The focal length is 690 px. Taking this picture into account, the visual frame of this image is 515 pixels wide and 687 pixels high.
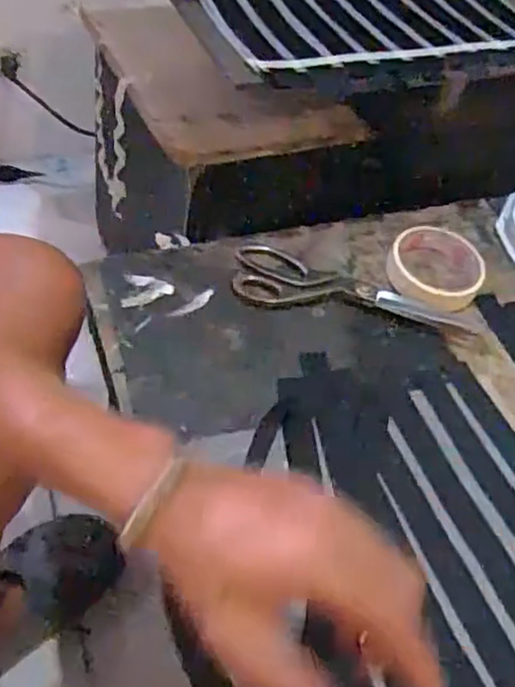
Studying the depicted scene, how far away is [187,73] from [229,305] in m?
0.292

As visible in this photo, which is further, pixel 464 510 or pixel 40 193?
pixel 40 193

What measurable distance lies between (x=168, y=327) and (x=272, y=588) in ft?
1.024

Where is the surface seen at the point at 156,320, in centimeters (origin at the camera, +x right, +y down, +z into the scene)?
(-8.9, -2.1, 59.6)

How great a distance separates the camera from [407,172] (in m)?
0.751

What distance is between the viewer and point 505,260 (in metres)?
0.712

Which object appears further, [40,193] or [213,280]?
[40,193]

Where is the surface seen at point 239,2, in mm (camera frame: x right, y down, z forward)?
(-17, -332, 639)

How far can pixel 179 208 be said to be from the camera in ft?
2.877

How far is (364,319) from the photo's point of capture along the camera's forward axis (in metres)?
0.634

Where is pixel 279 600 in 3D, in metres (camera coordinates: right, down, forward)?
(0.009, 0.113, 0.322)

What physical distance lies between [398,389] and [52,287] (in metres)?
0.303

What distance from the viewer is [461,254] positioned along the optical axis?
69.5cm

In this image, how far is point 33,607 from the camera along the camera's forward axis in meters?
0.775

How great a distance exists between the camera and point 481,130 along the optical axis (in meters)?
0.716

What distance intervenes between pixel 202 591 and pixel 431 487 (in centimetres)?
27.6

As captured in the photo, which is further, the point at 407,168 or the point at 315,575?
the point at 407,168

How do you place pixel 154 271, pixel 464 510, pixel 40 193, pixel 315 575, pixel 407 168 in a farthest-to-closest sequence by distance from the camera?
pixel 40 193, pixel 407 168, pixel 154 271, pixel 464 510, pixel 315 575

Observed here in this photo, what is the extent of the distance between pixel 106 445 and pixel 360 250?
40.4 cm

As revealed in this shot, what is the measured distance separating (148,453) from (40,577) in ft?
1.690

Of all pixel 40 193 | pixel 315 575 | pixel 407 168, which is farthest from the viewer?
pixel 40 193

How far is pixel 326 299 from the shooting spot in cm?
64.0

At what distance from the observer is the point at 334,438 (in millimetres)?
554
